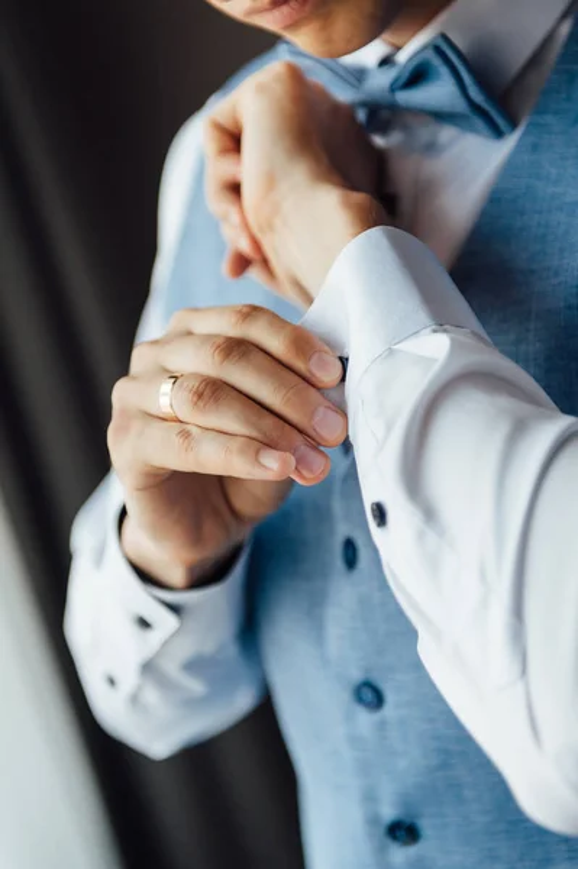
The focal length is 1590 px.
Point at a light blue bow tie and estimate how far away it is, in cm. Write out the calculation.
Position in the image: (413, 89)
Edge pixels: (286, 57), (512, 120)
Size in the image = √((512 − 286)² + (120 − 57)²) = 235 px
Physical size ≈ 11.5 cm
Distance = focal length × physical size / size in the image = 1590 × 11.5 / 235 = 77.8 cm
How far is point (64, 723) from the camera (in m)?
1.094
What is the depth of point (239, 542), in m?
0.876
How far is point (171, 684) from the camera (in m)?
0.919
